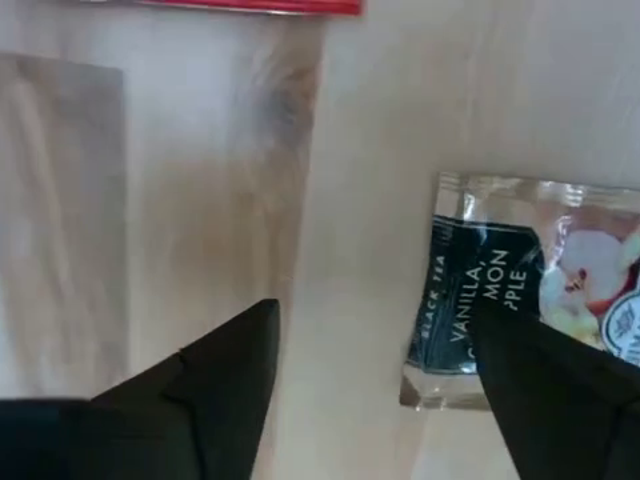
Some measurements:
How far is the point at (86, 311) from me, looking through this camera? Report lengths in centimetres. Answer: roughly 11.9 cm
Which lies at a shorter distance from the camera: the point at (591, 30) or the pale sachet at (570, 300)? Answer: the point at (591, 30)
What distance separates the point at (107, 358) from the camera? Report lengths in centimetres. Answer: roughly 12.4 cm
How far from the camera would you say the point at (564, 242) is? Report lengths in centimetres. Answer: roughly 10.8 cm
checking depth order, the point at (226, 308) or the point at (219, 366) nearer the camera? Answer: the point at (219, 366)
